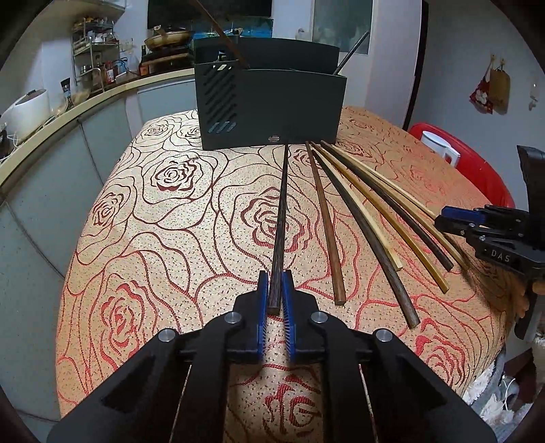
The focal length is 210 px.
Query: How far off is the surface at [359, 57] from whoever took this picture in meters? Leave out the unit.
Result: 0.728
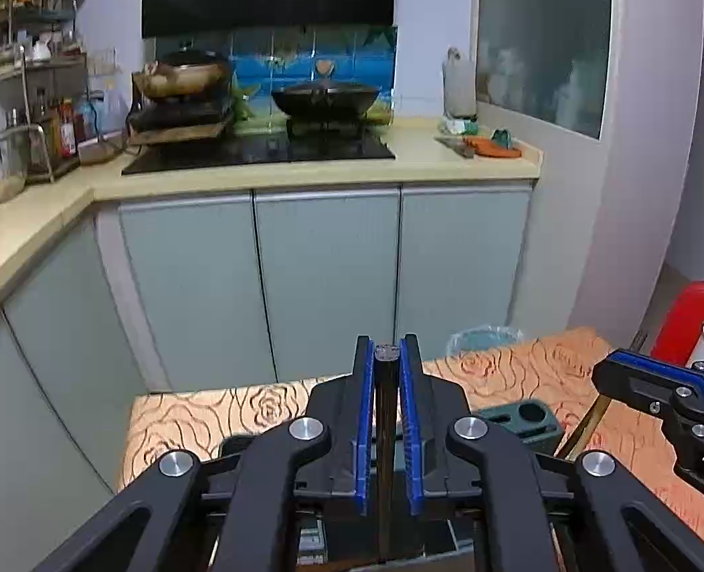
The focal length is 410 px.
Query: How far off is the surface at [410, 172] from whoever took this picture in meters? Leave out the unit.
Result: 0.983
